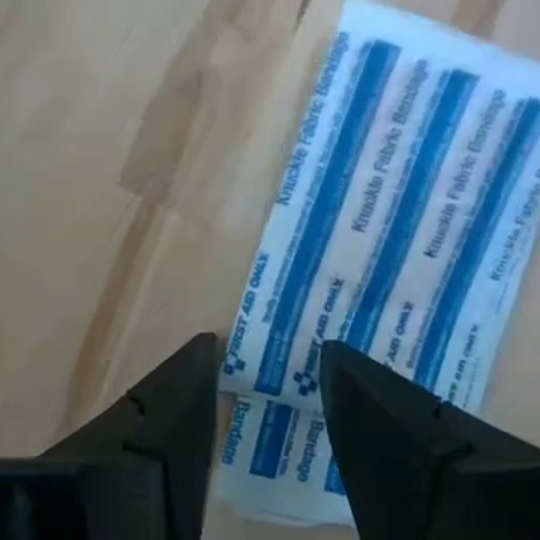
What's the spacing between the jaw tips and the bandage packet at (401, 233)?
1.7 in
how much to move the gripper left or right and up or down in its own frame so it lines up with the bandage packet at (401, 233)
1.2 in to the right, 1.0 in up
